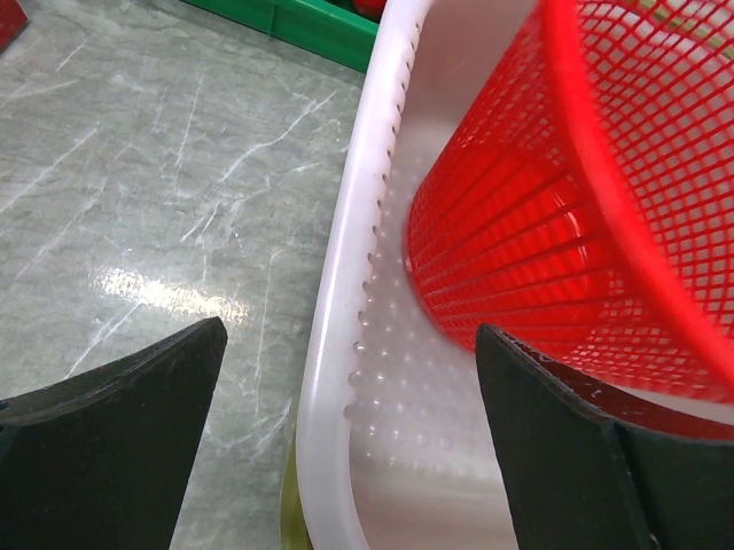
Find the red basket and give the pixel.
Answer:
(551,229)

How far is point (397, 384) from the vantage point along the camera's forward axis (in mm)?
330

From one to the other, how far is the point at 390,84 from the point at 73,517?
0.185 m

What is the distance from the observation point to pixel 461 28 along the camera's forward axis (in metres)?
0.270

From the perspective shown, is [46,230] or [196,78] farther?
[196,78]

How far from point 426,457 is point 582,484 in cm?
26.3

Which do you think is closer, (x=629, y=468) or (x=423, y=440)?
(x=629, y=468)

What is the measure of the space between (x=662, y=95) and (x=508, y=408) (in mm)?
285

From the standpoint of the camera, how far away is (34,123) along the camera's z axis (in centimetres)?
31.2

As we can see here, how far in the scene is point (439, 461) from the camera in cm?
32.3

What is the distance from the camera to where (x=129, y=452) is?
92 millimetres

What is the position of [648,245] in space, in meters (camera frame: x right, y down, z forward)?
(0.087, -0.010, 0.136)

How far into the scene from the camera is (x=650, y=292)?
5.54 inches

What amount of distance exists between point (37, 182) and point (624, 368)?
37.0 cm

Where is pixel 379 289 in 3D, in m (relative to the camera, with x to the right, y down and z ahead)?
(0.010, 0.009, 0.341)

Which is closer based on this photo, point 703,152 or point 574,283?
point 574,283

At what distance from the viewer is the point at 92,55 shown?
0.333m

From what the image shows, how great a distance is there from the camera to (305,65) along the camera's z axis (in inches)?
15.21
